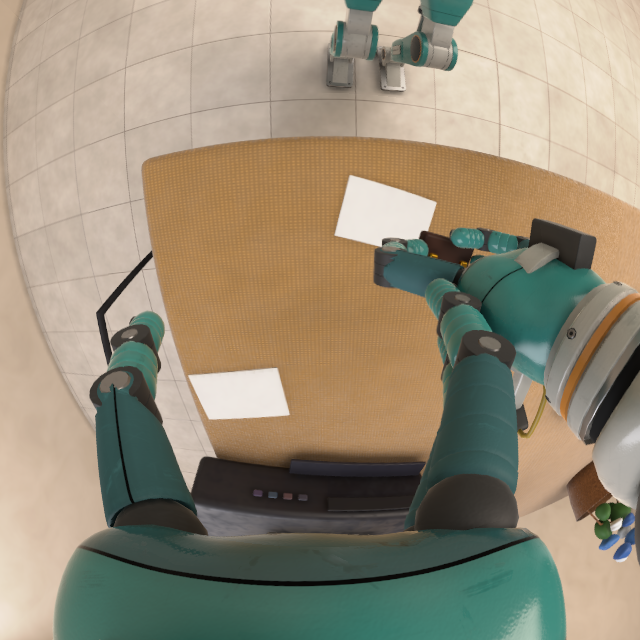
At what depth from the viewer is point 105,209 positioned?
0.991m

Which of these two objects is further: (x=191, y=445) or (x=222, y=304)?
(x=191, y=445)

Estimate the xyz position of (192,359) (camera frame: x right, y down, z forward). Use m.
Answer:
(-0.209, 0.065, 0.440)

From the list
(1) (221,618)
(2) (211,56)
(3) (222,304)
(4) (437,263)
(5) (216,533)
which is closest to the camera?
(1) (221,618)

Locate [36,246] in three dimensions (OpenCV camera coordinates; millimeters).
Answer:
(-1579, -409, 1018)

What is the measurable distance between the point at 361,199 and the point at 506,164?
0.225 m

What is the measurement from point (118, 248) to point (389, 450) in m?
1.344

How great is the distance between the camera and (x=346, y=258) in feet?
1.221

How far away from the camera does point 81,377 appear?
1.436 meters

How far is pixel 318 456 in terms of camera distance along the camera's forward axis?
566 mm

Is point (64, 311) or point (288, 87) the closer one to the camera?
point (288, 87)

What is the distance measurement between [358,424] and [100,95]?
1.597 metres

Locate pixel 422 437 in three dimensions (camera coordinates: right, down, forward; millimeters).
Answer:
(217, 249, 553)

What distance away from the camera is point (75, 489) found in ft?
4.270

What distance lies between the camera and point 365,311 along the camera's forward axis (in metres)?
0.409

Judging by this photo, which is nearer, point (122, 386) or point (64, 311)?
point (122, 386)

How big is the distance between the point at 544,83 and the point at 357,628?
172.4cm

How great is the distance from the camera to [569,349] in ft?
0.231

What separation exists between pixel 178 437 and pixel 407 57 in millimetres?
2233

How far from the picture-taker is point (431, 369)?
465mm

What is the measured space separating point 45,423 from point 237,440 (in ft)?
5.906

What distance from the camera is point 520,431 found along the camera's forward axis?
12.9cm

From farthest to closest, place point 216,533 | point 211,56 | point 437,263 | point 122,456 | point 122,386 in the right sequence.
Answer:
point 211,56 > point 216,533 > point 437,263 > point 122,386 > point 122,456
